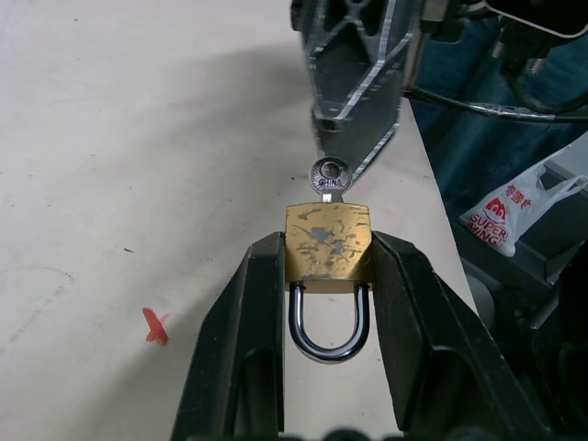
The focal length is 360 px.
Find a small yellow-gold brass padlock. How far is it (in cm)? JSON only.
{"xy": [327, 234], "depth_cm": 9.8}
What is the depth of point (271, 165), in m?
0.226
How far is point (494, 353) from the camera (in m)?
0.064
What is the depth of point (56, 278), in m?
0.138
